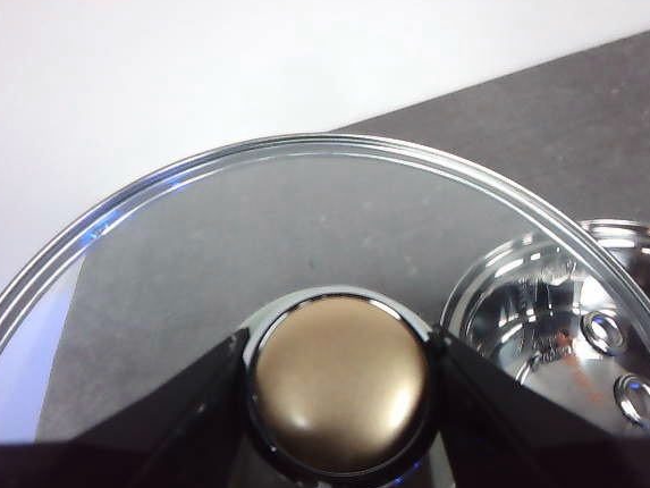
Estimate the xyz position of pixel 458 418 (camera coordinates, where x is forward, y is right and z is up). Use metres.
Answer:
(0.103, 0.027, -0.035)

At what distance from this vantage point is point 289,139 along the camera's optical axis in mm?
196

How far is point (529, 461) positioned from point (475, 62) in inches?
32.06

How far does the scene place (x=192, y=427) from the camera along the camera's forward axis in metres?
0.09

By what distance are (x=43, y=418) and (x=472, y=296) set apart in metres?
0.50

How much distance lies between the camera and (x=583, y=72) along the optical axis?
797 millimetres

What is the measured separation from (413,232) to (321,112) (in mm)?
327

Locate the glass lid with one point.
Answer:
[307, 228]

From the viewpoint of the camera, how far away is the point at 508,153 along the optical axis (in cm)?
71.0

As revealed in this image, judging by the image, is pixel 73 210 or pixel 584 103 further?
pixel 73 210

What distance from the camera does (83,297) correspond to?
728 millimetres

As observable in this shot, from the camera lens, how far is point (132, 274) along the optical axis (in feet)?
2.42

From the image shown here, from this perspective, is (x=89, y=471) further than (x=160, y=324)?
No

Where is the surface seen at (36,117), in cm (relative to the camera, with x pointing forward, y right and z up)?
(74.6, -40.9, 18.0)

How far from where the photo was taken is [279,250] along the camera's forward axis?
2.094 feet

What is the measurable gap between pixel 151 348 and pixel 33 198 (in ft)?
1.26

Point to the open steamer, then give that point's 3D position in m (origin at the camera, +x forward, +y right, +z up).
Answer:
(582, 329), at (0.343, 0.173, -0.057)

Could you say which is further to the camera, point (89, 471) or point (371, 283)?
point (371, 283)

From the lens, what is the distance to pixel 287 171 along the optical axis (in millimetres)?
638
